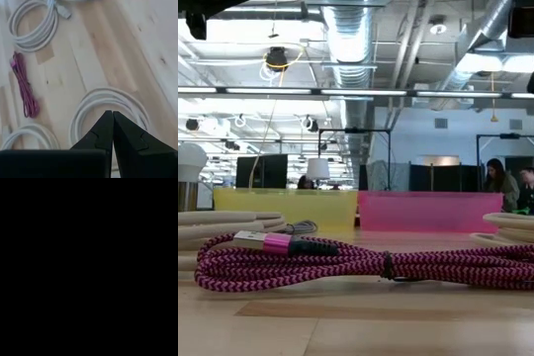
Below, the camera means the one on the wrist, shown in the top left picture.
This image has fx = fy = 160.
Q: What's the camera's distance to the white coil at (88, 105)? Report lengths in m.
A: I'd say 0.302 m.
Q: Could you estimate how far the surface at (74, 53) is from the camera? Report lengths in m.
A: About 0.341 m from the camera.
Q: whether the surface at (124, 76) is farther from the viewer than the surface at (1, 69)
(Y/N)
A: N
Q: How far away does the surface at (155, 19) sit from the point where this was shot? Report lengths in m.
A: 0.285 m, roughly.
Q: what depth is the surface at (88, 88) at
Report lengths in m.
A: About 0.310 m from the camera.
